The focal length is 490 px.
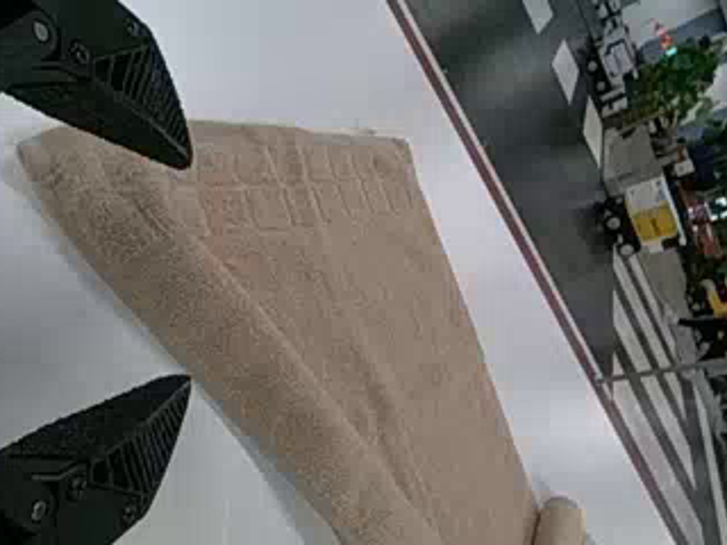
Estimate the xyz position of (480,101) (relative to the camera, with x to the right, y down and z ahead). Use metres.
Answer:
(0.813, -1.189, 3.372)

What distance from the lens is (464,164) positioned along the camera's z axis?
0.58 meters

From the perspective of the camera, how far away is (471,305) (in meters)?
0.48

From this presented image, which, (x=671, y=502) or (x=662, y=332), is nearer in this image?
(x=671, y=502)

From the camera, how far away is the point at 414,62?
549 mm

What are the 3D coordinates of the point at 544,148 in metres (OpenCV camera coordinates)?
(1.625, -1.113, 4.357)

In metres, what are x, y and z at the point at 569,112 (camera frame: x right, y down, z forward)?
(2.507, -1.952, 5.884)

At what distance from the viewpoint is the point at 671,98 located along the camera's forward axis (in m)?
7.65

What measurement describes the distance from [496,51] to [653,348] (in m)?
3.69

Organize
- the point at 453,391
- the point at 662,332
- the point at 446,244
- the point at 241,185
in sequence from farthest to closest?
the point at 662,332 → the point at 446,244 → the point at 453,391 → the point at 241,185

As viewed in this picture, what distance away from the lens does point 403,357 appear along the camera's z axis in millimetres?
373

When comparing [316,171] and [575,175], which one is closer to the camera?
[316,171]

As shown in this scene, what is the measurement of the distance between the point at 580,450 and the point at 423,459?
334 millimetres

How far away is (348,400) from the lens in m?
0.32

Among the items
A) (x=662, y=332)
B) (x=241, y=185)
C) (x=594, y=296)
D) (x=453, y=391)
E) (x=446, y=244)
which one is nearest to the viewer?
(x=241, y=185)

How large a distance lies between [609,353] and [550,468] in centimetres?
395.8

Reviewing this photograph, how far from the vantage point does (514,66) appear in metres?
4.44

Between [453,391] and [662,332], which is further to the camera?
[662,332]

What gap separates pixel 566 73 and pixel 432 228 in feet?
23.47

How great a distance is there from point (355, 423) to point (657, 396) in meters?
5.76

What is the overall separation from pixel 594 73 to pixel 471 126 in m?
6.99

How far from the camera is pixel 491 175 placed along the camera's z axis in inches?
121.19

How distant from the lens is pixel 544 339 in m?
0.61
